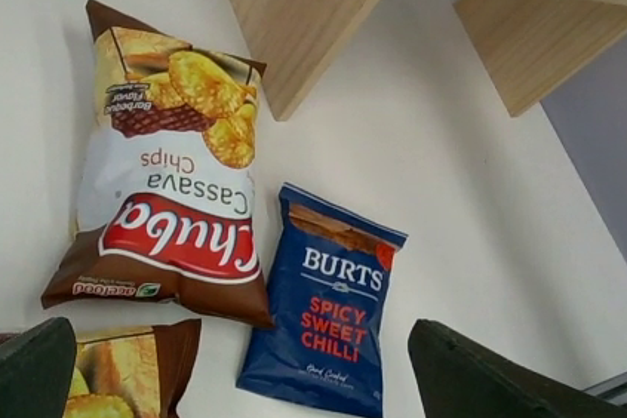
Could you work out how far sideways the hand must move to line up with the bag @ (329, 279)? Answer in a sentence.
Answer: The off-center distance of the bag @ (329, 279) from the gripper centerline is 68 millimeters to the right.
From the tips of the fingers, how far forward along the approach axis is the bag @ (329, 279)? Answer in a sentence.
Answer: The gripper's remaining advance to be level with the bag @ (329, 279) is 239 millimeters.
